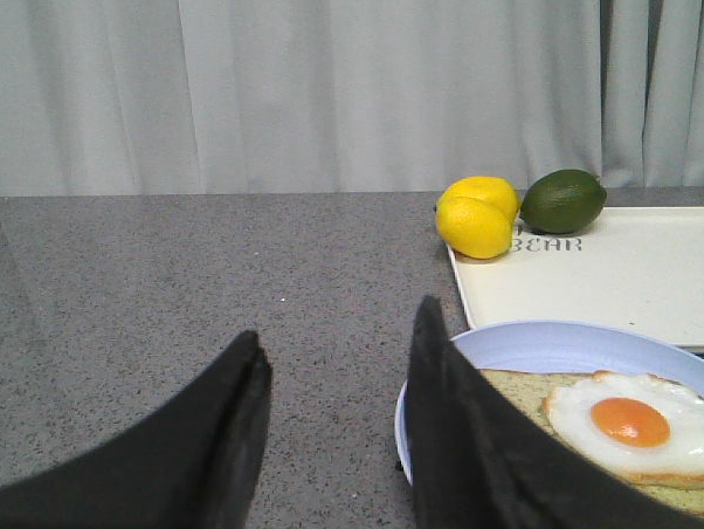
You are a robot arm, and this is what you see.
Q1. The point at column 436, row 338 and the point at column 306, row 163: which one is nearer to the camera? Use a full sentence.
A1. Of the point at column 436, row 338 and the point at column 306, row 163, the one in front from the camera's view is the point at column 436, row 338.

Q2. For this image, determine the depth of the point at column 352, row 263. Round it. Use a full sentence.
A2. From where the picture was taken, the point at column 352, row 263 is about 23 in away.

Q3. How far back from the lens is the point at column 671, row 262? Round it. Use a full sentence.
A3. The point at column 671, row 262 is at a depth of 22 in.

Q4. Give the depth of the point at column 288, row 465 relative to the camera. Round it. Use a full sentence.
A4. The point at column 288, row 465 appears at a camera distance of 14 in.

